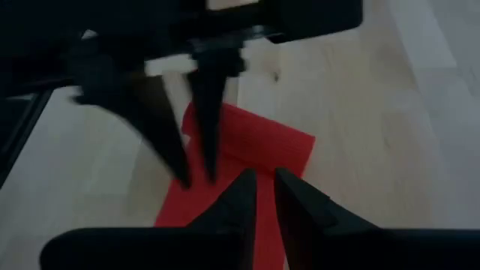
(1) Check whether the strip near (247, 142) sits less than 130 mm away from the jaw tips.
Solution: Yes.
